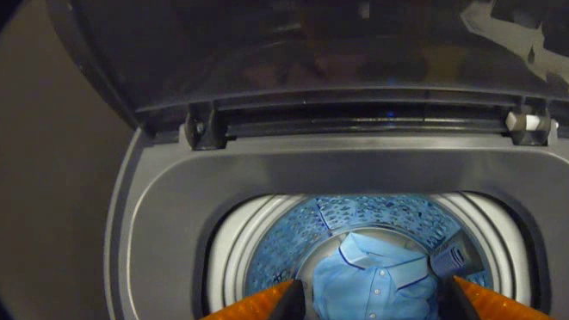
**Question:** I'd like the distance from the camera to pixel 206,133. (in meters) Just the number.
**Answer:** 0.205

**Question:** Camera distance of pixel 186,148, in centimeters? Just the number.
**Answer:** 21.3

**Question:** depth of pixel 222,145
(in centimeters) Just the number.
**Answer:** 20.6

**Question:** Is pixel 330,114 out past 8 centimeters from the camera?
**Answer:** Yes.

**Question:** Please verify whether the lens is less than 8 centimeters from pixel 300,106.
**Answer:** No.

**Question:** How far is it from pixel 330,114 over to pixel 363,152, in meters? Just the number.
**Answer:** 0.039

